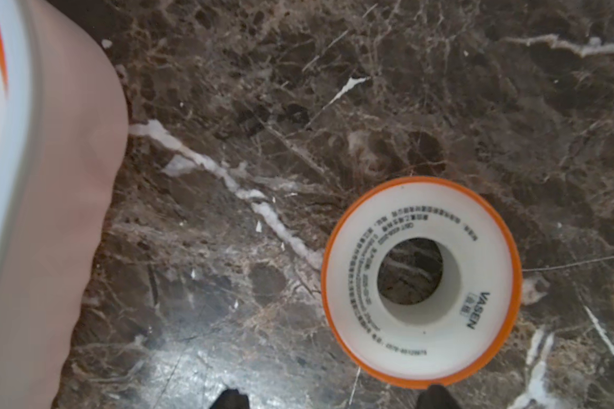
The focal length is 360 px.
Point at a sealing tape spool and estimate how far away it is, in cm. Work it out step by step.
Pixel: (427, 342)
Endpoints: (322, 282), (521, 282)
Apparent span = 521 - 322 = 199 px
Physical span ~ 7.2 cm
Depth = focal length * physical span / apparent span = 360 * 7.2 / 199 = 13.0 cm
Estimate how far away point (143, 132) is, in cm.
15.0
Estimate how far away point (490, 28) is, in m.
0.147
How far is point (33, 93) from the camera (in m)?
0.084
